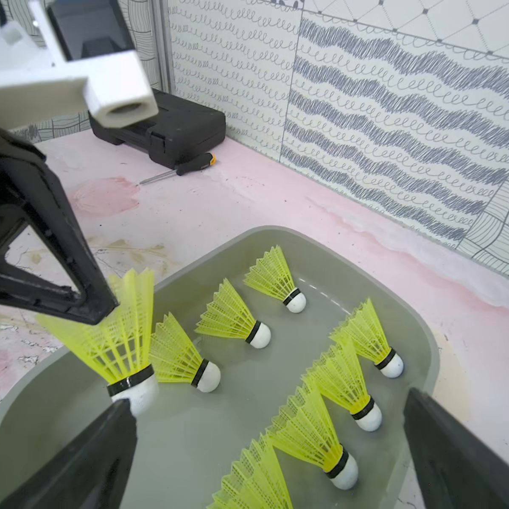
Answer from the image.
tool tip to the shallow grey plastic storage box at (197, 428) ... 21 centimeters
